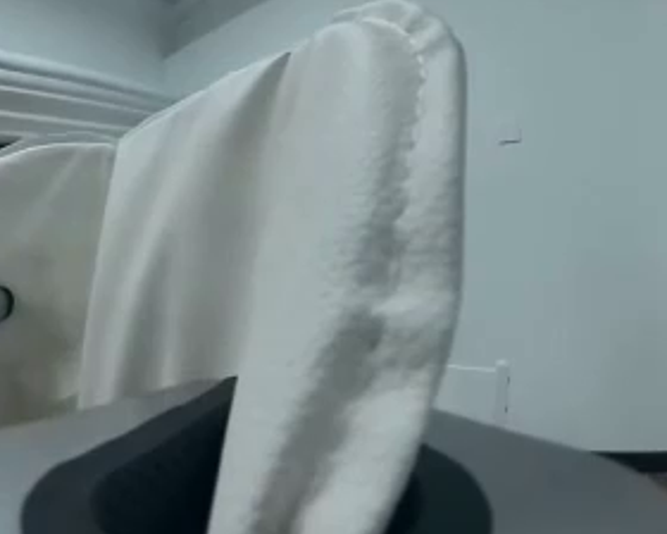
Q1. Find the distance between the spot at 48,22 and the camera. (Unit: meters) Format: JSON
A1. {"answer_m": 1.569}

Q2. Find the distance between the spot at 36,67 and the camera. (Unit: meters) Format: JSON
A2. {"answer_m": 1.323}

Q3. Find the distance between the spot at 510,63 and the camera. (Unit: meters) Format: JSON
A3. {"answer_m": 1.365}

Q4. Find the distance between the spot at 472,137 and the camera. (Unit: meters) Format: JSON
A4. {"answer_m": 1.510}

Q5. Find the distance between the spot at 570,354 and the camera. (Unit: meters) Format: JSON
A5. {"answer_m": 1.462}

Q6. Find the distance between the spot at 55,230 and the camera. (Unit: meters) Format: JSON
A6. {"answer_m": 0.174}

